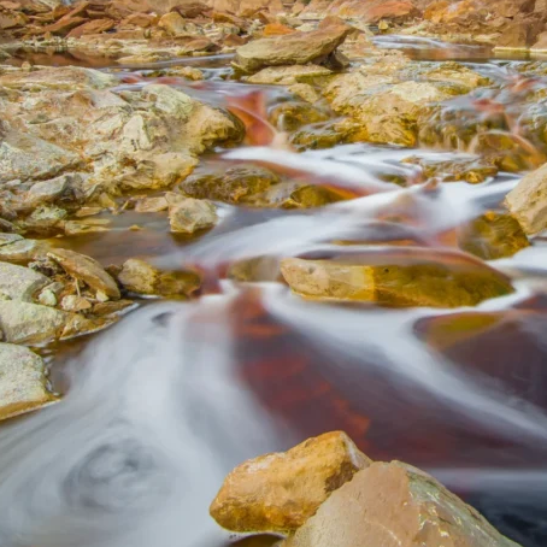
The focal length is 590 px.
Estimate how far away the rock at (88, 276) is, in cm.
319.9
